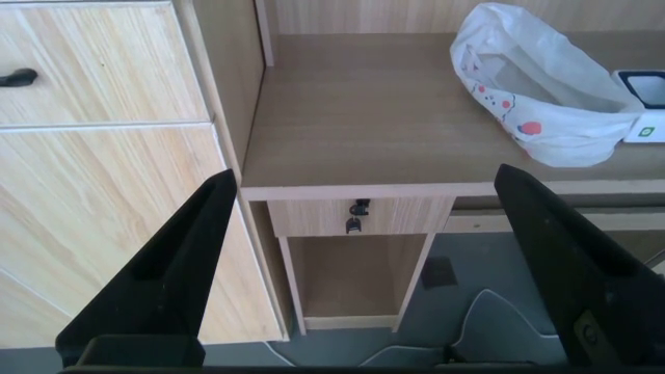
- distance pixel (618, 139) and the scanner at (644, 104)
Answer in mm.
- A string stretched from pixel (618, 139) to the scanner at (644, 104) would measure 80 mm.
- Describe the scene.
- A wooden desk stands between the dark fingers of a gripper, with a white plastic bag and a white device on its top. Below the desktop is a small drawer with keys hanging from it, above an open compartment. To the left are pale wood-grain cabinet fronts, and cables lie on the grey floor.
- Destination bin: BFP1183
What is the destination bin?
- BFP1183
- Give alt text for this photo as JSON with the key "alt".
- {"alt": "Two black gripper fingers in front of a wooden desk with a white plastic bag on top"}
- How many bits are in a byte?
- Eight
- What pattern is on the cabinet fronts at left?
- Pale wood grain
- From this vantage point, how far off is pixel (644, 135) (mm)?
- Looking through the camera, pixel (644, 135) is about 532 mm away.
